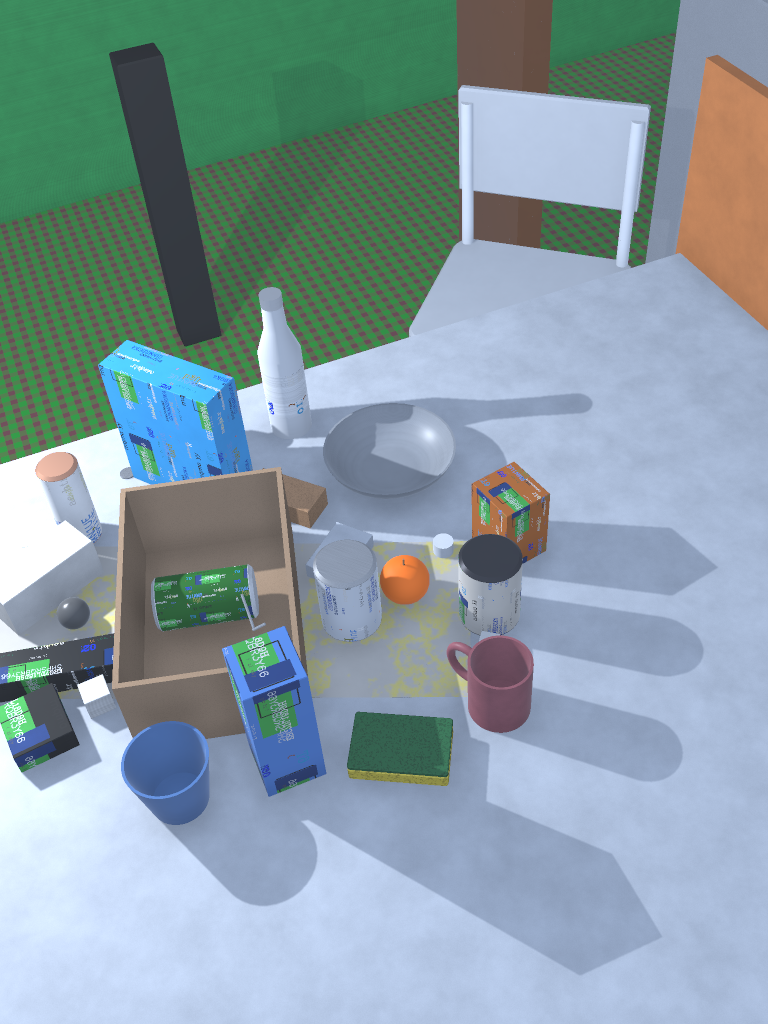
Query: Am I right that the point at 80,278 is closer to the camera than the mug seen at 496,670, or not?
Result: No.
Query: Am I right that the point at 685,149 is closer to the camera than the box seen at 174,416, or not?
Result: No.
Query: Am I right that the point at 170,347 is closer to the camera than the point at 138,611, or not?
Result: No.
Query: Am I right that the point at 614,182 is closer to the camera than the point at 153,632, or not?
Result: No.
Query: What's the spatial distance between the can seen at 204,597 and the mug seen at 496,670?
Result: 0.36 meters.
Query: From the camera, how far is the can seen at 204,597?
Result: 1.30 meters.
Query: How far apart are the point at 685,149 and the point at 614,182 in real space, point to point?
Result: 0.19 meters.
